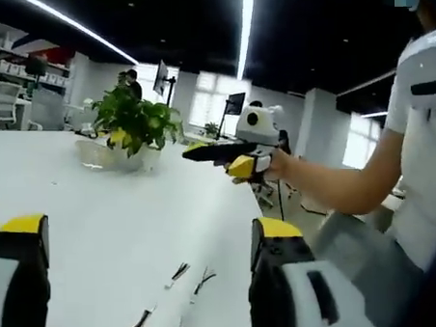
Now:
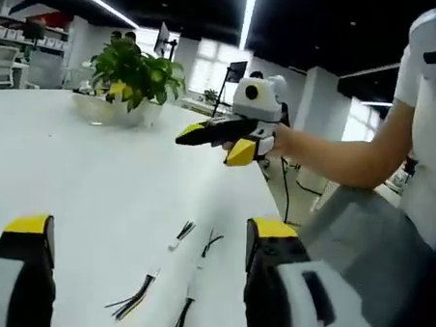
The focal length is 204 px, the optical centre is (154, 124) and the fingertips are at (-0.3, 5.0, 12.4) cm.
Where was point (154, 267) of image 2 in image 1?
[151, 303]
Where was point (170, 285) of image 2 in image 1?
[166, 319]
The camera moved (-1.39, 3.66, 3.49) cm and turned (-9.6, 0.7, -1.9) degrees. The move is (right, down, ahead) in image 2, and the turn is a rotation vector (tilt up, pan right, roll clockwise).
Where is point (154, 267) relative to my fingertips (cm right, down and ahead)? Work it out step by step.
In image 1: (151, 303)
Lens distortion: too large to triangulate
Depth by eye ≈ 19.8 cm
Right of the camera ≈ 0.0 cm
Down from the camera ≈ 16.9 cm
Offset = (right, down, depth) - fingertips = (0.0, 16.9, 19.8) - (-0.3, 5.0, 12.4) = (0.3, 11.9, 7.4) cm
Would closing now pinch that exact spot? no
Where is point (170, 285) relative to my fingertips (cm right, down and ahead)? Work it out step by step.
In image 1: (166, 319)
Lens distortion: too large to triangulate
Depth by eye ≈ 17.4 cm
Right of the camera ≈ 1.8 cm
Down from the camera ≈ 17.8 cm
Offset = (right, down, depth) - fingertips = (1.8, 17.8, 17.4) - (-0.3, 5.0, 12.4) = (2.1, 12.8, 5.0) cm
Would closing now pinch that exact spot? no
